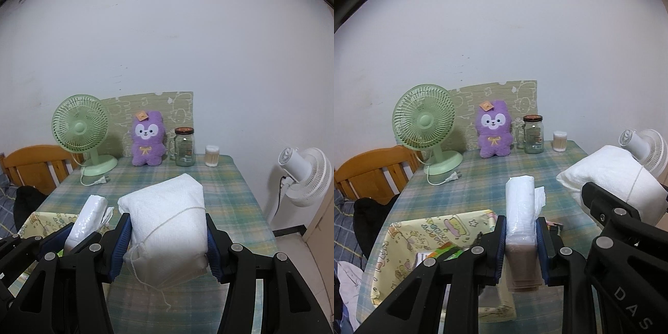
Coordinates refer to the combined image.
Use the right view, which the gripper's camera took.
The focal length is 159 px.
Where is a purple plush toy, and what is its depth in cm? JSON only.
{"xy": [494, 131], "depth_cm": 55.6}
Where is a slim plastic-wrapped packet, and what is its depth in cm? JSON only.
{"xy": [520, 205], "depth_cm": 12.2}
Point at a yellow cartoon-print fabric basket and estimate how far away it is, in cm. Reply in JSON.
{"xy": [397, 247], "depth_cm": 19.7}
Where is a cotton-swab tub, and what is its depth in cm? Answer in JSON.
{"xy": [560, 142], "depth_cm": 59.4}
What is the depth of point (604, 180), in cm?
10.4
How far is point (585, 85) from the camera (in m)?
0.58
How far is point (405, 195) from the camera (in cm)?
43.1
